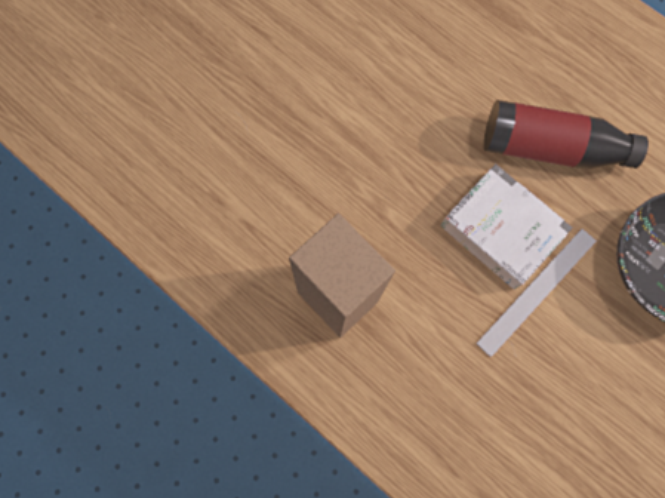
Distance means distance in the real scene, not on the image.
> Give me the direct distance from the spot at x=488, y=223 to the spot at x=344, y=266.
18.3 centimetres
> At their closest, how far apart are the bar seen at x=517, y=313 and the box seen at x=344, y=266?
9.3 centimetres
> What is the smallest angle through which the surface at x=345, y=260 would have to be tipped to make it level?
0 degrees
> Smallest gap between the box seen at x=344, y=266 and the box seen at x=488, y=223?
9.2 centimetres
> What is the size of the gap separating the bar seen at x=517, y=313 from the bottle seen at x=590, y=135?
5.4 centimetres
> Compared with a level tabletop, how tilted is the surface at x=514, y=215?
0 degrees
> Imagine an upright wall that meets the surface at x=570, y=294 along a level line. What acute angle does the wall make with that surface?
90 degrees
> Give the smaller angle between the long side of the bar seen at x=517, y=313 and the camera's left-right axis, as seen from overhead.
46 degrees
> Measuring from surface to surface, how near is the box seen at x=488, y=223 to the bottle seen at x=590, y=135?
1.3 centimetres
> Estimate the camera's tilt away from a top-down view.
14 degrees
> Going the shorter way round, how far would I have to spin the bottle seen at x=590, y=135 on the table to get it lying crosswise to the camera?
11 degrees
